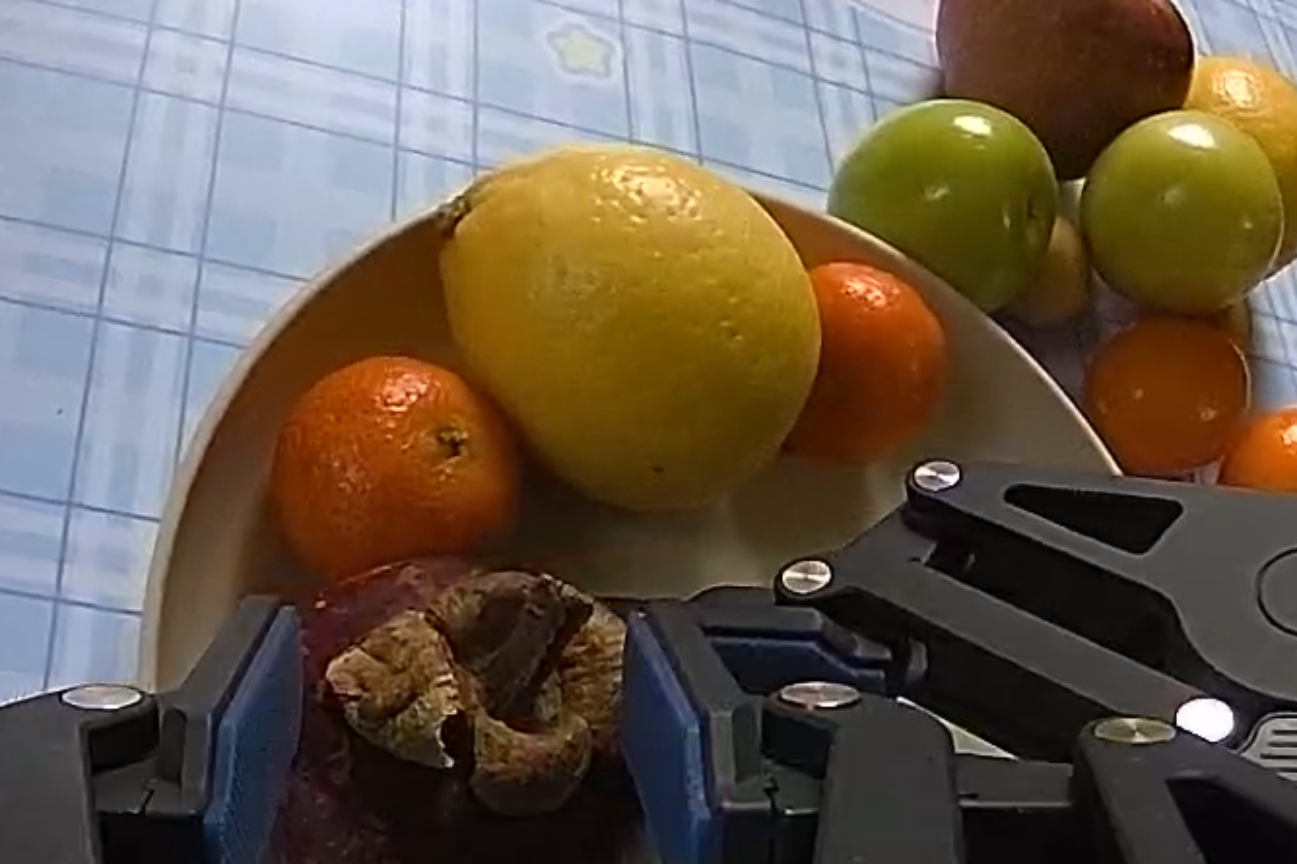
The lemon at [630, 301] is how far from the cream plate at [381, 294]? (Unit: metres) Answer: 0.042 metres
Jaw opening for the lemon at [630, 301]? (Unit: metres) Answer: 0.062 metres
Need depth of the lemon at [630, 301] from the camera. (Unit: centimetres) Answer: 21.4 centimetres
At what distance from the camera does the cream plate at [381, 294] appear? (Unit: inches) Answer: 9.2 inches
